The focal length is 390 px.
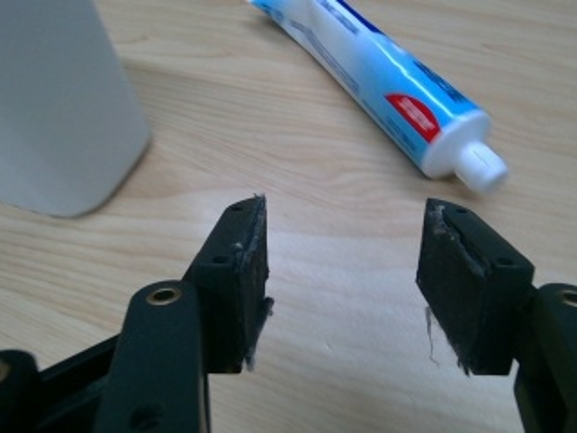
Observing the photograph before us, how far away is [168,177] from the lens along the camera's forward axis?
0.666 ft

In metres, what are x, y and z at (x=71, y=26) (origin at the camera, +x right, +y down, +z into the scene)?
(-0.079, -0.070, 0.148)

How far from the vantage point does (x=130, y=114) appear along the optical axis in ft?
0.63

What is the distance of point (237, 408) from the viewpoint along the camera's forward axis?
14.2cm

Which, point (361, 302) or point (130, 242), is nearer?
point (361, 302)

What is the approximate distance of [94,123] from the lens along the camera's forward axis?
17.1 centimetres

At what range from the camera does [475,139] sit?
0.17 m

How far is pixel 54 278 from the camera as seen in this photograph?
17.6 cm

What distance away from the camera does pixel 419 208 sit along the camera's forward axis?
18.2 centimetres

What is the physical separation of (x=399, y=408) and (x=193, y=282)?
0.10 m

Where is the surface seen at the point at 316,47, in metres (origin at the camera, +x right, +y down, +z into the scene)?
(0.017, -0.101, 0.233)

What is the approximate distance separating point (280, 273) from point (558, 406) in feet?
0.39

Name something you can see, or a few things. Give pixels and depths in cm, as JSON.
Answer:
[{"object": "toothpaste tube", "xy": [383, 89], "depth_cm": 18.6}]

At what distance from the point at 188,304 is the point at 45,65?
0.12m

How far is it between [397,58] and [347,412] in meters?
0.15

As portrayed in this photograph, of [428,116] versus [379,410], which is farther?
[428,116]

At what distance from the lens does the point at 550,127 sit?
205 mm

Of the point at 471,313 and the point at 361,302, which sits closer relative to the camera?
the point at 471,313
